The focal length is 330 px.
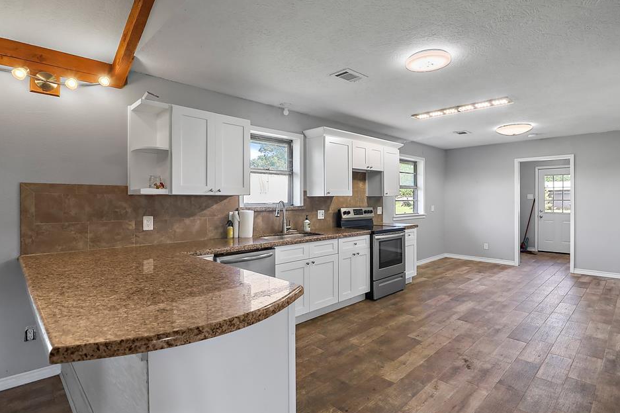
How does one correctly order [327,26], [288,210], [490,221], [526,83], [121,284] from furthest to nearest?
[490,221] > [288,210] > [526,83] > [327,26] > [121,284]

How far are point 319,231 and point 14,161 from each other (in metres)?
2.87

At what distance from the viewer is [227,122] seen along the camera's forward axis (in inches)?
124

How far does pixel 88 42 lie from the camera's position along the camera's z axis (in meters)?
2.40

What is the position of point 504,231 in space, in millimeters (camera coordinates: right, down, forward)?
(3820, 484, 6473)

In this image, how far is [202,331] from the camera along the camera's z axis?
951 millimetres

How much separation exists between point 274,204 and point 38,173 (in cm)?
220

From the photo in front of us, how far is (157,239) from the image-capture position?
3003mm

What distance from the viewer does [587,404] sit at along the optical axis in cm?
208

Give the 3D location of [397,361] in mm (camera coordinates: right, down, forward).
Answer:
(699, 1232, 2663)

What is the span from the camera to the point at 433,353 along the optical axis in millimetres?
2785

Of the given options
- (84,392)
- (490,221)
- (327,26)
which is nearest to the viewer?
(84,392)

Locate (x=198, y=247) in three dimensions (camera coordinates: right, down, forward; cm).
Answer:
(-91, 34, 276)

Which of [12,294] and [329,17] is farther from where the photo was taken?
[12,294]

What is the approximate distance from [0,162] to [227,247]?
1661mm

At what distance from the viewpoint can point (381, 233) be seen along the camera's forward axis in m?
4.34

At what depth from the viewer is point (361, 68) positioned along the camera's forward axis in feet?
9.38

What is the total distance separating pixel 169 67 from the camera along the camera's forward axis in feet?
9.24

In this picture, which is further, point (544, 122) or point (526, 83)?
point (544, 122)

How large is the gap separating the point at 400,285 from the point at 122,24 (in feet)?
13.6

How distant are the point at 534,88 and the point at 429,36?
5.84 feet

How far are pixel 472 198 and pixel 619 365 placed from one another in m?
4.69

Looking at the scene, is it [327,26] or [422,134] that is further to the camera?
[422,134]
